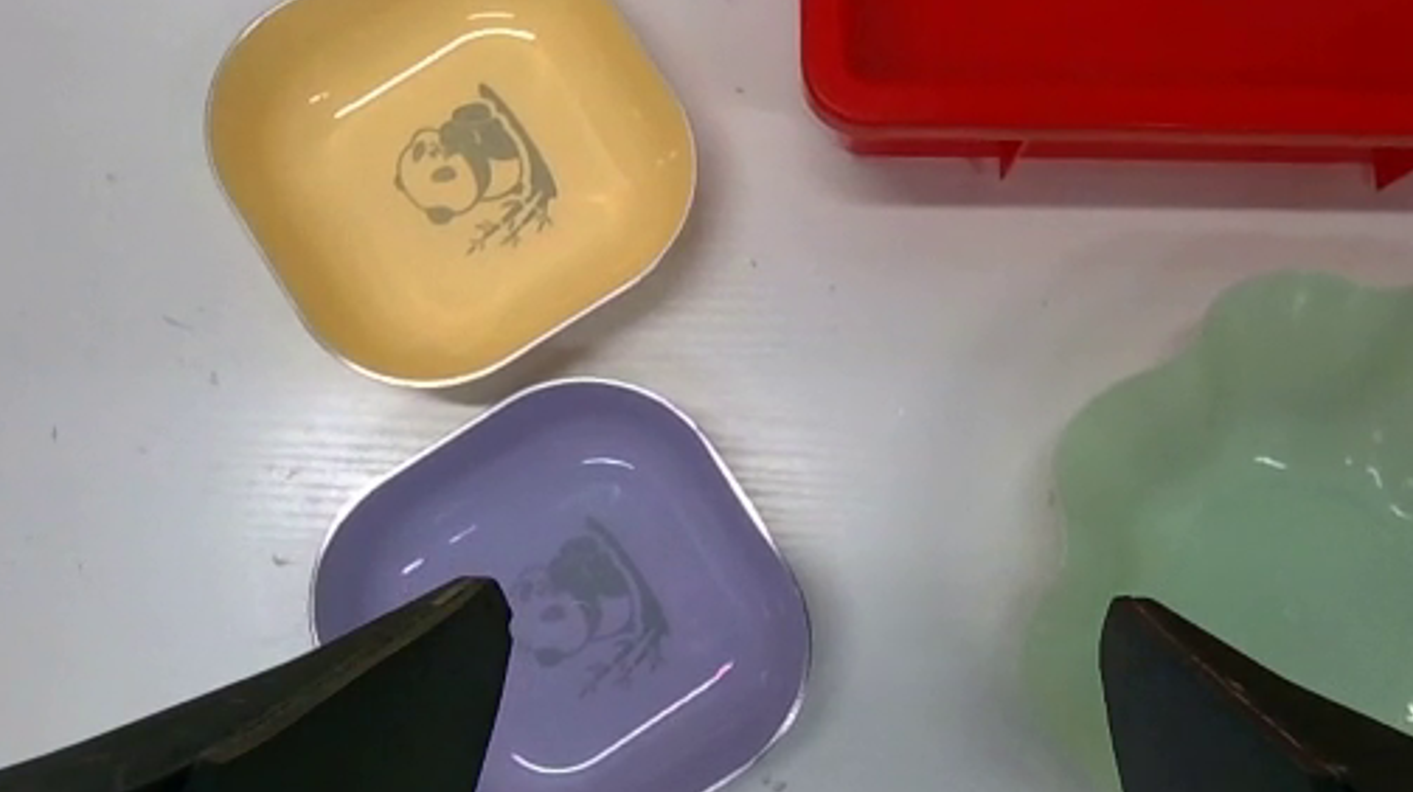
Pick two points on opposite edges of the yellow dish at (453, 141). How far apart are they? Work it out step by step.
Real size ≈ 14.3 cm
Edges: (270, 259), (635, 37)
Size in the image = sqrt((635 - 270)^2 + (259 - 37)^2) = 427 px
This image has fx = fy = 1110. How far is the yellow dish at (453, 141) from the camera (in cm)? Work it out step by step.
Distance = focal length * real size / size in the image = 1110 * 14.3 / 427 = 37.2 cm
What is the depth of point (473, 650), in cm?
13.9
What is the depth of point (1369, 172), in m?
0.422
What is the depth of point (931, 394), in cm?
40.4
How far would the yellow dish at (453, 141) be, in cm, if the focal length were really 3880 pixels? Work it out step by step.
Distance = focal length * real size / size in the image = 3880 * 14.3 / 427 = 129.9 cm
